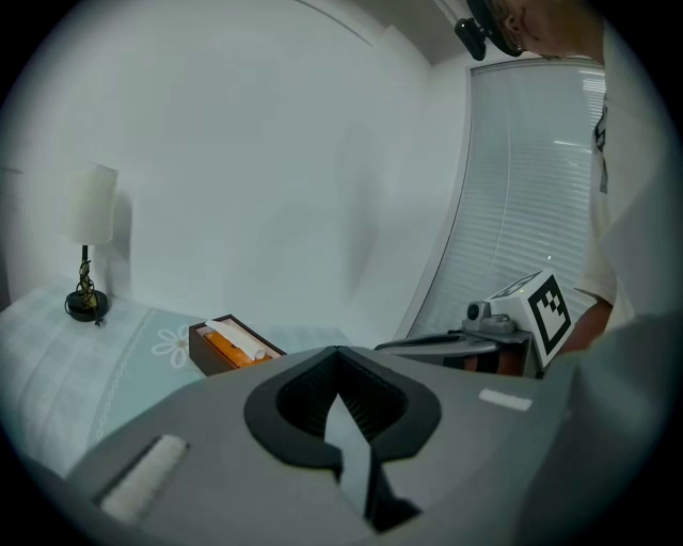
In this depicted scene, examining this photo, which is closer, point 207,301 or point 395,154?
point 207,301

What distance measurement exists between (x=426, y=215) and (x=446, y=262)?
19.7 centimetres

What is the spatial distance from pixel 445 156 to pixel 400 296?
606 millimetres

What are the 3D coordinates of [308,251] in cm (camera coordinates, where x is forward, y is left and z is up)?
(57.2, 11.7, 7.5)

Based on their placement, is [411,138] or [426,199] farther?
[411,138]

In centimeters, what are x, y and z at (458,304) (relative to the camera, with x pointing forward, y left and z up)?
(41.9, -35.3, -9.8)

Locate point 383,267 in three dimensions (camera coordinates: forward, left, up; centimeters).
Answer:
(66.2, -17.7, 2.0)

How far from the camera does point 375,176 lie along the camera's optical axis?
62.2 cm

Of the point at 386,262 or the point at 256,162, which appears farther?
the point at 386,262

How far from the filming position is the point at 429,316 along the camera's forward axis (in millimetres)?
479

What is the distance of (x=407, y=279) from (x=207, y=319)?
2.323 feet

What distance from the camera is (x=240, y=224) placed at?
42.4cm

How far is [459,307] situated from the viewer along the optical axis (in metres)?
0.415

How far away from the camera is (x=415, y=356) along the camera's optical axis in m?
0.115

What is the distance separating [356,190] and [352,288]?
0.428m

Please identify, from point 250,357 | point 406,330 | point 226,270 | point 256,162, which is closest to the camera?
point 250,357

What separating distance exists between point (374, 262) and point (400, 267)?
0.139 metres

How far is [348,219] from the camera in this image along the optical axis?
62.0 centimetres

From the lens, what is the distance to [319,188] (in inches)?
20.37

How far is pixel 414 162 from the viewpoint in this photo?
61.9 centimetres

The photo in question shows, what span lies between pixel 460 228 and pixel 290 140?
0.618m

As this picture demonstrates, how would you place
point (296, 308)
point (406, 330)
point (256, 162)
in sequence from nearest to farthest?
point (256, 162) < point (406, 330) < point (296, 308)

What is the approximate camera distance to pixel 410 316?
52.0 cm
